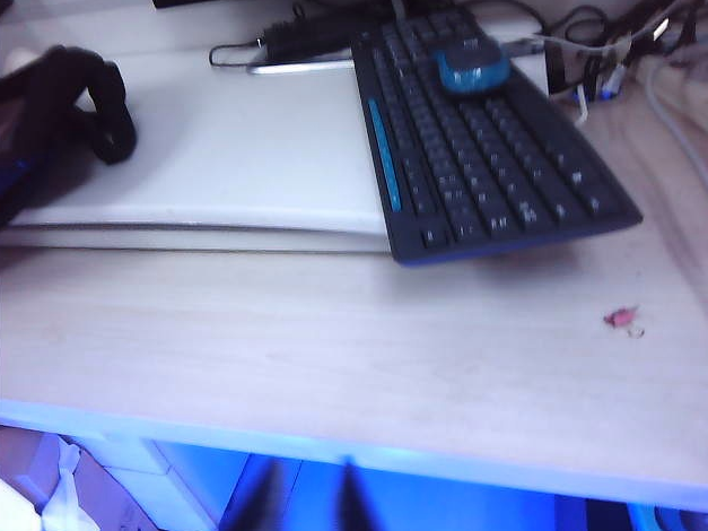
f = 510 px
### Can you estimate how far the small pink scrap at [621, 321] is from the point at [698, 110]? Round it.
~29 centimeters

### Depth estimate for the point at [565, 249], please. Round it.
I'd estimate 39 centimeters.

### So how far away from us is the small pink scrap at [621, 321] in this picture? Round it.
The depth is 32 centimeters.

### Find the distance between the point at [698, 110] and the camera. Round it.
It's roughly 48 centimeters from the lens.

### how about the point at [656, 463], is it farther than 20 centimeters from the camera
yes

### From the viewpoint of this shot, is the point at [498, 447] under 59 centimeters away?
yes

